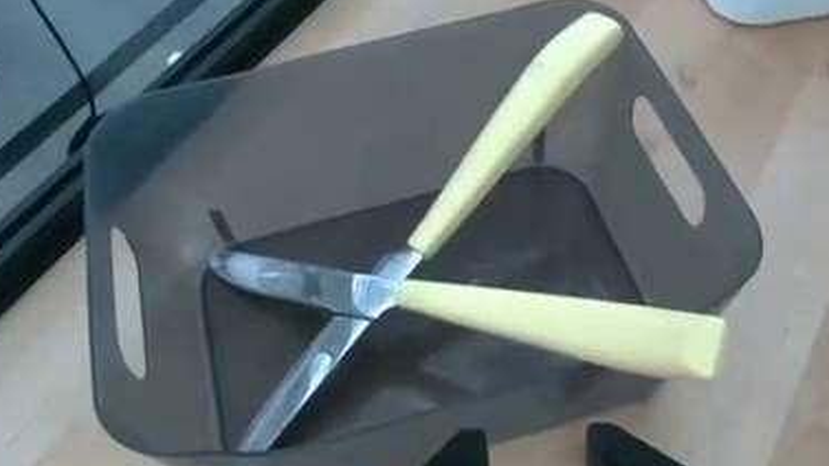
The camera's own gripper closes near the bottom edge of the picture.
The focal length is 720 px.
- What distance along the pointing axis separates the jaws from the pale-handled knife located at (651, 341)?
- 0.089 meters
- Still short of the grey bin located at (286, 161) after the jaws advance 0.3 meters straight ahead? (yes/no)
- no
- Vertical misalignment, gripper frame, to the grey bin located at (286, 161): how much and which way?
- 0.019 meters up
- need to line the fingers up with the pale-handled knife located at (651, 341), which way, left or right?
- right
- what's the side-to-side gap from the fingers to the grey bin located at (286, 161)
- 0.084 meters to the left
